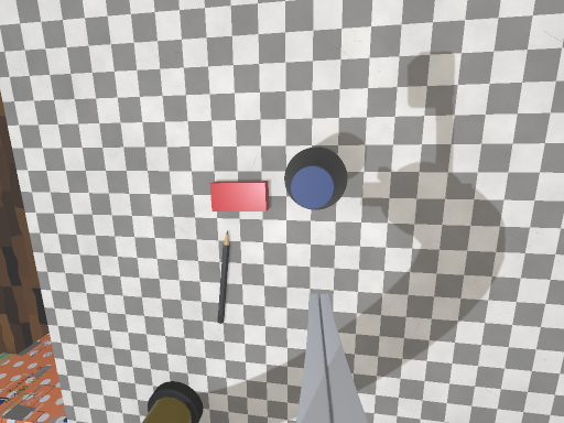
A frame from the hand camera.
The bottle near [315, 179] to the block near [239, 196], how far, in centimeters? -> 19.3
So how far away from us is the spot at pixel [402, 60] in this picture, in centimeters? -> 33.8
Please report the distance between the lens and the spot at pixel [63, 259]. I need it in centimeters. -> 47.2
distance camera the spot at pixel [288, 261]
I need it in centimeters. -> 41.4
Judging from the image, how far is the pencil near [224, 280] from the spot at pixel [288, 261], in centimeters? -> 9.7
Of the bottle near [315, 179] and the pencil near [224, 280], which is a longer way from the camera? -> pencil
